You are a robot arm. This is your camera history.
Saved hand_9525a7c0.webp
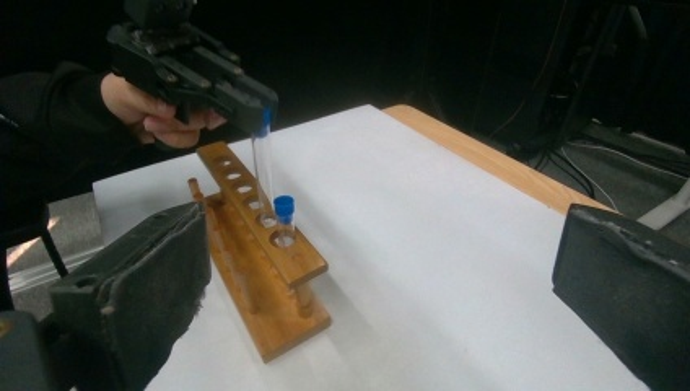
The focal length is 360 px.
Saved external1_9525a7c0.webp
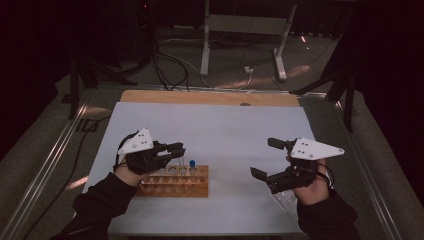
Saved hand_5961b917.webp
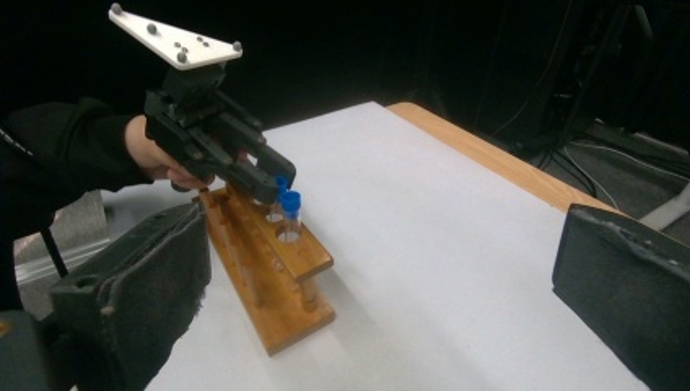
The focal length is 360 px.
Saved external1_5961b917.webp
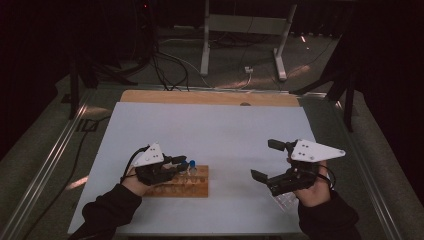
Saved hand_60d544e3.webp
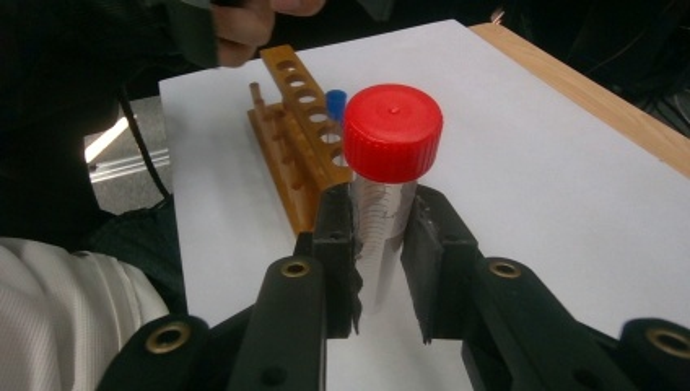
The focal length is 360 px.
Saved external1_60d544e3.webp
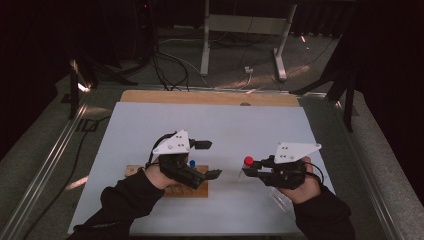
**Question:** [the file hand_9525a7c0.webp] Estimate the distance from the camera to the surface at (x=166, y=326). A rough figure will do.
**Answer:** ~70 millimetres

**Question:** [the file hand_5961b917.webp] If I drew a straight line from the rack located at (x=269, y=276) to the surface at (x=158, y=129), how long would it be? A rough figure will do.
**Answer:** ~170 millimetres

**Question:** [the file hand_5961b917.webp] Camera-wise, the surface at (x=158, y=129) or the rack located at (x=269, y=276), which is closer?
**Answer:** the surface at (x=158, y=129)

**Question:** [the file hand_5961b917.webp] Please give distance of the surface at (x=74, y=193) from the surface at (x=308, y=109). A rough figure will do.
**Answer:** ~1170 millimetres

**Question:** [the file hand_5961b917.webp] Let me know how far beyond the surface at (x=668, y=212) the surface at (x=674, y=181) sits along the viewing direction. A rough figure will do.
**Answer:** ~225 millimetres

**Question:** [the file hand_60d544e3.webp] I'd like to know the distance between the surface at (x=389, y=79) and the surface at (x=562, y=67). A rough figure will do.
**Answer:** ~283 millimetres

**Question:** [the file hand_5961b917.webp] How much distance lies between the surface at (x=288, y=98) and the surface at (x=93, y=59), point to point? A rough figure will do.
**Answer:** ~653 millimetres

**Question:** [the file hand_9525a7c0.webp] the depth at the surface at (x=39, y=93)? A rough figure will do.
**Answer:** ~317 millimetres

